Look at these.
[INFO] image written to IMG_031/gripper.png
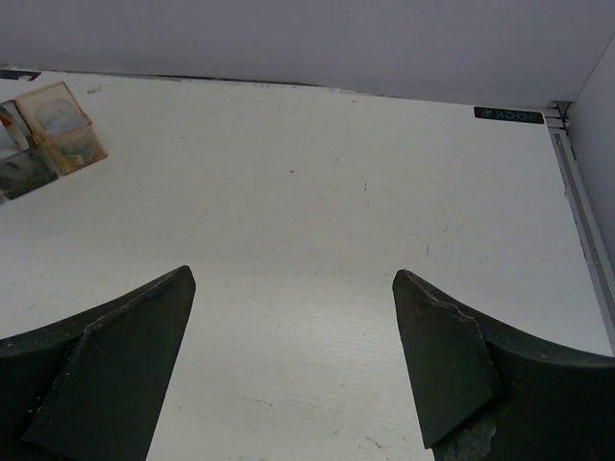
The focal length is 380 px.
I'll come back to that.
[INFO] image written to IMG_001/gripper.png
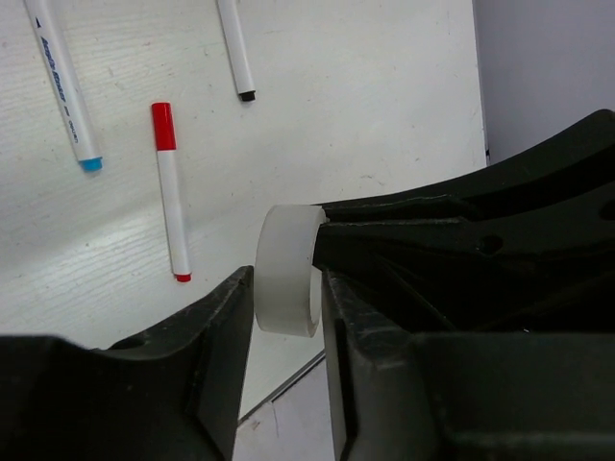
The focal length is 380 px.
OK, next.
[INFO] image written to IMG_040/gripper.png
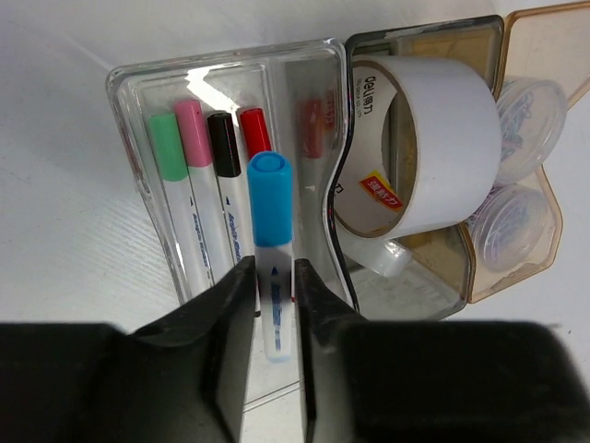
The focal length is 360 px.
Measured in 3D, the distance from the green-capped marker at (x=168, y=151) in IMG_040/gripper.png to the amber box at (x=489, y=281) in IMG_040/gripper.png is 21cm.
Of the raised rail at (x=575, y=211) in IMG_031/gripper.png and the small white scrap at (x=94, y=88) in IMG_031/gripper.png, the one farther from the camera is the small white scrap.
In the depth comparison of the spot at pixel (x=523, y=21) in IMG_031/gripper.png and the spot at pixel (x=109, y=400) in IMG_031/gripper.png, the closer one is the spot at pixel (x=109, y=400) in IMG_031/gripper.png.
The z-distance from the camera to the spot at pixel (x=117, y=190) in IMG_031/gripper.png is 56cm.
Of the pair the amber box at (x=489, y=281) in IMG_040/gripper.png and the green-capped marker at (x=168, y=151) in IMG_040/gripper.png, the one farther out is the amber box.
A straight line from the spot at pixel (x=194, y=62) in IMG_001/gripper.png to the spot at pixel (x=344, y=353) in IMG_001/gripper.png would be 25cm long.
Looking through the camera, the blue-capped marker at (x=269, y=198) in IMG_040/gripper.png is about 11cm away.
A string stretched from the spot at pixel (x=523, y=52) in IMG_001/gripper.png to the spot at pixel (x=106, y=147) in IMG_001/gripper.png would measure 51cm.
